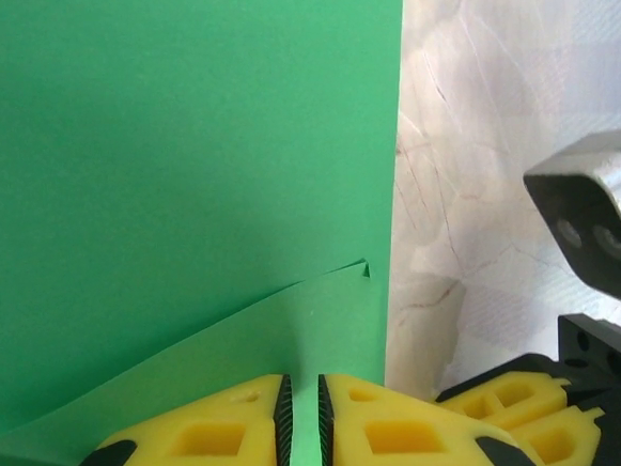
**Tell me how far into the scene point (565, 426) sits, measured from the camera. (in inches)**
Estimated at 4.1 in.

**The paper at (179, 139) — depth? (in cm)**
I'd say 6.7 cm.

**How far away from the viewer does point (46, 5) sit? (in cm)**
Roughly 5.4 cm from the viewpoint.

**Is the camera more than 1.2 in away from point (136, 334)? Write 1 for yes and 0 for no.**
1

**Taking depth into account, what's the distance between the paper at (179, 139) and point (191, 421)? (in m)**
Looks like 0.046 m.

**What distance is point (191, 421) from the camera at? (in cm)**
Roughly 6.8 cm.

